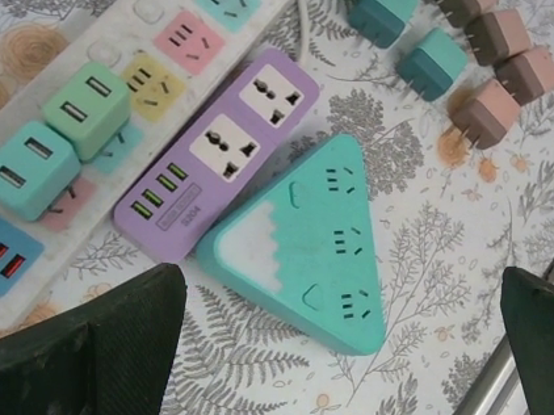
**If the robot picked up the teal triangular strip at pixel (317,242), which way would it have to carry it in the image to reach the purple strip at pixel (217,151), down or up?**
Up

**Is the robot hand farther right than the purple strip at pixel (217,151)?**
Yep

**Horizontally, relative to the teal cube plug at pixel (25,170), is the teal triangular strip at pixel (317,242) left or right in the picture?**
Right

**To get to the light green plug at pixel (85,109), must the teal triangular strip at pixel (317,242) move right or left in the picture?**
Left

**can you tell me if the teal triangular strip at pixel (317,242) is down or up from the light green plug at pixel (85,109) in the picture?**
Down

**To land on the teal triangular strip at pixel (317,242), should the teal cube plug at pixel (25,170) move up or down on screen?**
Down

